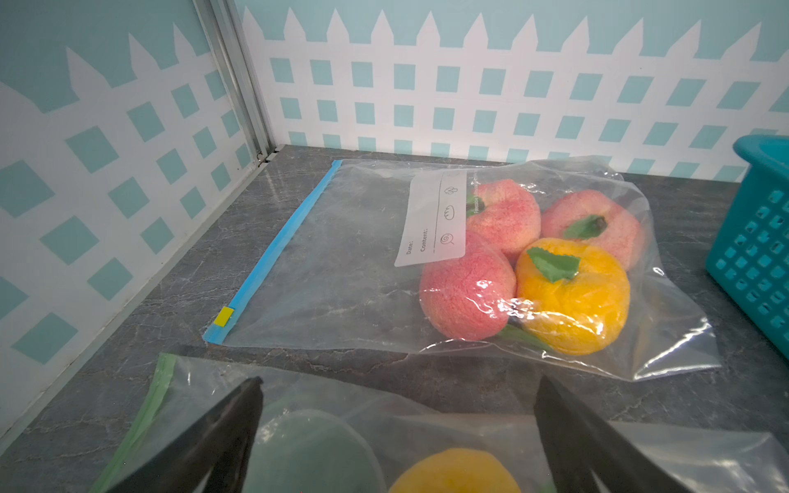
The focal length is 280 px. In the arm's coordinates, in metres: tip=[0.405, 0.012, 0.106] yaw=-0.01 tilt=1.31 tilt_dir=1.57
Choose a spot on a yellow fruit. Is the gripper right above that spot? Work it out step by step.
Yellow fruit: at (452, 473)
Where the gripper would land: (399, 463)
Offset right in the picture ~ 0.023 m
Offset up in the picture ~ -0.012 m
Picture right, in the arm's axes = (cos(yaw), sin(yaw)) = (cos(-0.01), sin(-0.01)) = (1.000, -0.010)
Picture up, in the arm's axes = (-sin(yaw), cos(yaw)) = (0.010, 1.000)
Move = offset right * picture right + offset up * picture up = 0.023 * (1.000, -0.010) + (-0.012) * (0.010, 1.000) = (0.023, -0.012) m
Target = tip + move = (0.405, 0.012) + (0.023, -0.012) = (0.428, 0.000) m
Length of the move = sqrt(0.023**2 + (-0.012)**2) = 0.026 m
Lined up (within 0.02 m)? 0.026 >= 0.02, so no
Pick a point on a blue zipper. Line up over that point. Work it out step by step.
Blue zipper: at (273, 252)
Where the gripper would land: (399, 463)
Offset right in the picture ~ -0.122 m
Offset up in the picture ~ 0.153 m
Picture right, in the arm's axes = (cos(yaw), sin(yaw)) = (cos(-0.01), sin(-0.01)) = (1.000, -0.010)
Picture up, in the arm's axes = (-sin(yaw), cos(yaw)) = (0.010, 1.000)
Move = offset right * picture right + offset up * picture up = -0.122 * (1.000, -0.010) + 0.153 * (0.010, 1.000) = (-0.120, 0.154) m
Target = tip + move = (0.405, 0.012) + (-0.120, 0.154) = (0.285, 0.166) m
Length of the move = sqrt((-0.120)**2 + 0.154**2) = 0.195 m
Already lined up (within 0.02 m)? 0.195 >= 0.02, so no
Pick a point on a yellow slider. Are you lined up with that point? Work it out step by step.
Yellow slider: at (224, 317)
Where the gripper would land: (399, 463)
Offset right in the picture ~ -0.138 m
Offset up in the picture ~ 0.086 m
Picture right, in the arm's axes = (cos(yaw), sin(yaw)) = (cos(-0.01), sin(-0.01)) = (1.000, -0.010)
Picture up, in the arm's axes = (-sin(yaw), cos(yaw)) = (0.010, 1.000)
Move = offset right * picture right + offset up * picture up = -0.138 * (1.000, -0.010) + 0.086 * (0.010, 1.000) = (-0.137, 0.087) m
Target = tip + move = (0.405, 0.012) + (-0.137, 0.087) = (0.268, 0.099) m
Length of the move = sqrt((-0.137)**2 + 0.087**2) = 0.162 m
Lined up (within 0.02 m)? 0.162 >= 0.02, so no
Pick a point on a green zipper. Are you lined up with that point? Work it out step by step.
Green zipper: at (144, 418)
Where the gripper would land: (399, 463)
Offset right in the picture ~ -0.161 m
Offset up in the picture ~ 0.021 m
Picture right, in the arm's axes = (cos(yaw), sin(yaw)) = (cos(-0.01), sin(-0.01)) = (1.000, -0.010)
Picture up, in the arm's axes = (-sin(yaw), cos(yaw)) = (0.010, 1.000)
Move = offset right * picture right + offset up * picture up = -0.161 * (1.000, -0.010) + 0.021 * (0.010, 1.000) = (-0.161, 0.023) m
Target = tip + move = (0.405, 0.012) + (-0.161, 0.023) = (0.244, 0.035) m
Length of the move = sqrt((-0.161)**2 + 0.023**2) = 0.163 m
Lined up (within 0.02 m)? 0.163 >= 0.02, so no
